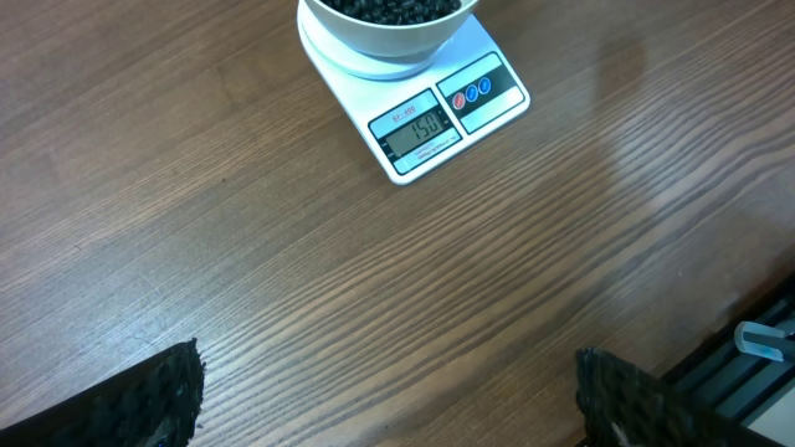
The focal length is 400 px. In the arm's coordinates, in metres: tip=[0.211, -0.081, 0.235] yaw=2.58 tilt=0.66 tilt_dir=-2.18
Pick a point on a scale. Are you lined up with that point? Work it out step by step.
Scale: pixel (426, 103)
Spot straight below the gripper: (387, 324)
Offset right in the picture ≈ 0.032 m
Offset up in the picture ≈ 0.189 m
Picture right, in the arm's axes = (cos(yaw), sin(yaw)) = (cos(2.58), sin(2.58)) = (-0.846, 0.533)
Picture up, in the arm's axes = (-sin(yaw), cos(yaw)) = (-0.533, -0.846)
Move = offset right × picture right + offset up × picture up = 0.032 × (-0.846, 0.533) + 0.189 × (-0.533, -0.846) = (-0.128, -0.143) m
Target = tip + move = (0.211, -0.081) + (-0.128, -0.143) = (0.083, -0.224) m
Distance to move = √((-0.128)² + (-0.143)²) = 0.192 m
Lined up (within 0.02 m)? 0.192 ≥ 0.02, so no
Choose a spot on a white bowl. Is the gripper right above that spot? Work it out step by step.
White bowl: pixel (390, 41)
Spot straight below the gripper: (387, 324)
Offset right in the picture ≈ -0.001 m
Offset up in the picture ≈ 0.204 m
Picture right, in the arm's axes = (cos(yaw), sin(yaw)) = (cos(2.58), sin(2.58)) = (-0.846, 0.533)
Picture up, in the arm's axes = (-sin(yaw), cos(yaw)) = (-0.533, -0.846)
Move = offset right × picture right + offset up × picture up = -0.001 × (-0.846, 0.533) + 0.204 × (-0.533, -0.846) = (-0.108, -0.173) m
Target = tip + move = (0.211, -0.081) + (-0.108, -0.173) = (0.103, -0.254) m
Distance to move = √((-0.108)² + (-0.173)²) = 0.204 m
Lined up (within 0.02 m)? 0.204 ≥ 0.02, so no
